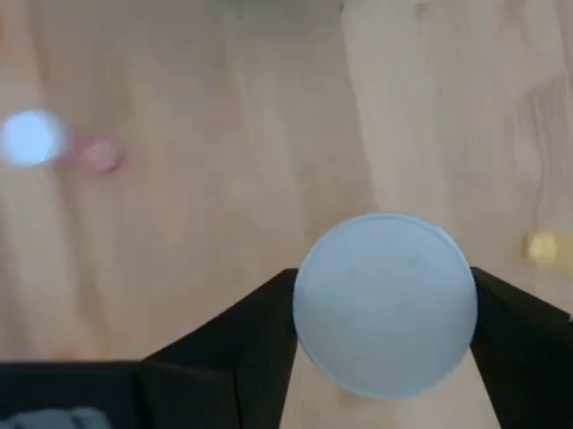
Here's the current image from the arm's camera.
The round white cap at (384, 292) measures 4.4 centimetres across.
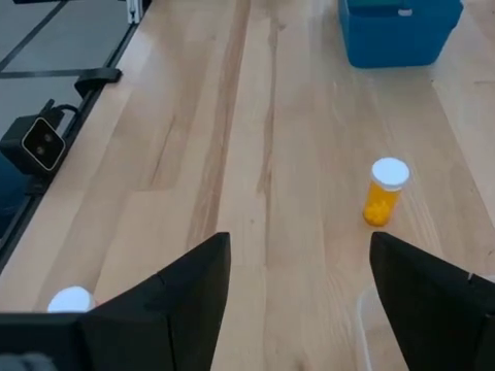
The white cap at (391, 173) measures 2.6 centimetres across.
